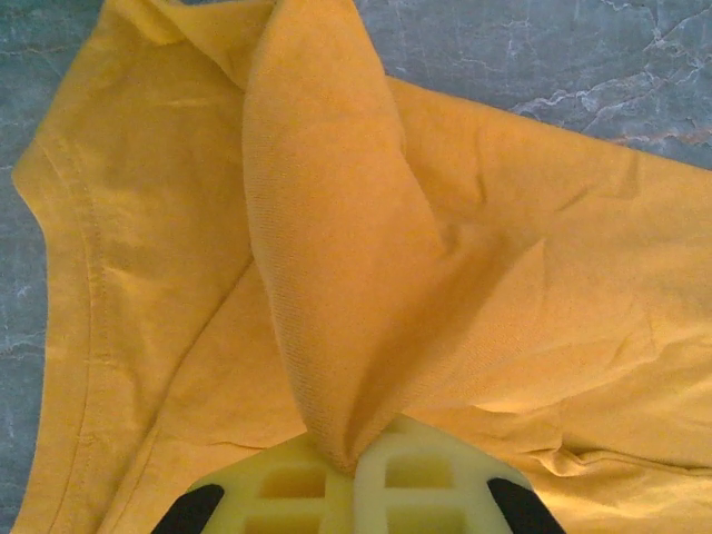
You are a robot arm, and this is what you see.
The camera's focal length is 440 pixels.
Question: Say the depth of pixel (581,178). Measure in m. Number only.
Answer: 0.212

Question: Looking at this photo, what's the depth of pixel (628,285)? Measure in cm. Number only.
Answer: 22.2

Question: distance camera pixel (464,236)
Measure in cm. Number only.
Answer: 20.2

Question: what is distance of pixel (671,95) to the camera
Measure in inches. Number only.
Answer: 8.8

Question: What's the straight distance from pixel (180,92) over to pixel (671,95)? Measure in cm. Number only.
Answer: 23.9

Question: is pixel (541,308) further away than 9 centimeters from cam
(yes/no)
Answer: Yes

